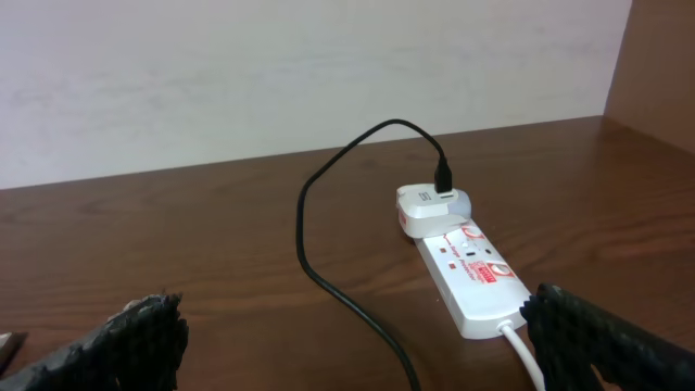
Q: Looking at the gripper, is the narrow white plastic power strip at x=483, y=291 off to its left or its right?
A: Right.
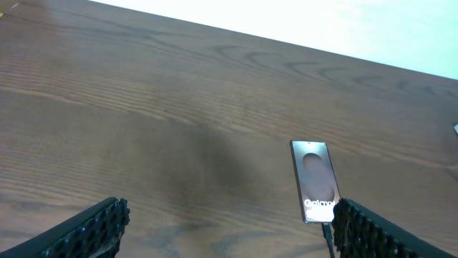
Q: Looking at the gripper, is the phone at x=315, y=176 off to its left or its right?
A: Right.
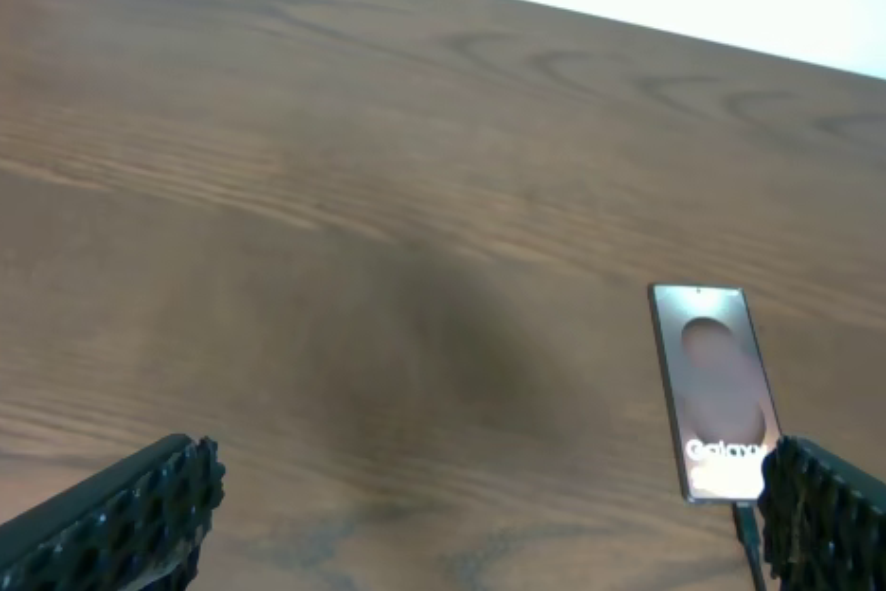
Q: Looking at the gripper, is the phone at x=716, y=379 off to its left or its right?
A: Right.
